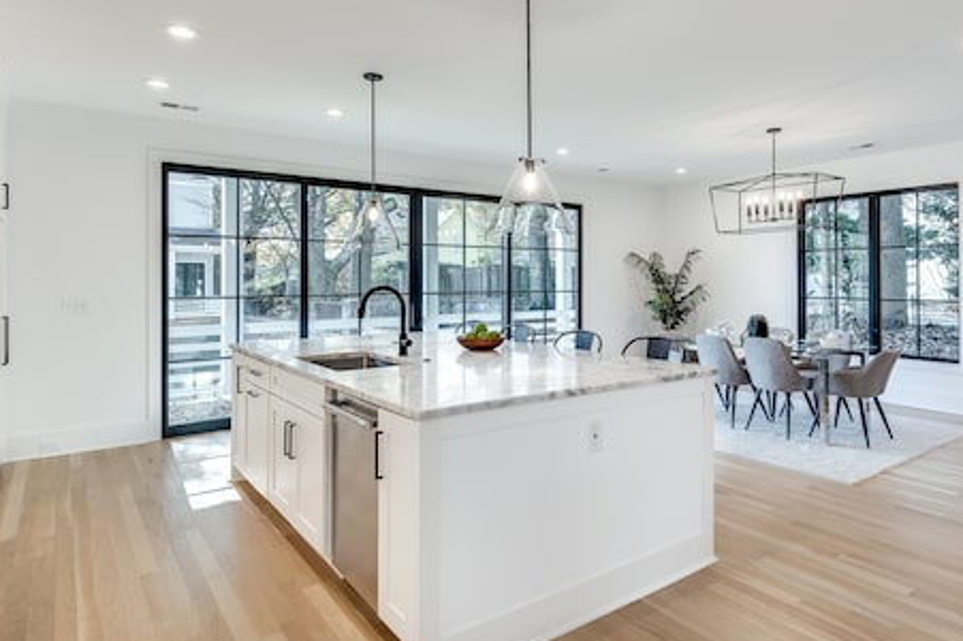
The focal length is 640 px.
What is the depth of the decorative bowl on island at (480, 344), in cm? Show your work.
Edge pixels: (458, 343), (503, 341)
Physical size ≈ 26.1 cm
Apparent size = √((503 - 458)² + (343 - 341)²) = 45 px
Depth = focal length × physical size / apparent size = 640 × 26.1 / 45 = 371.2 cm
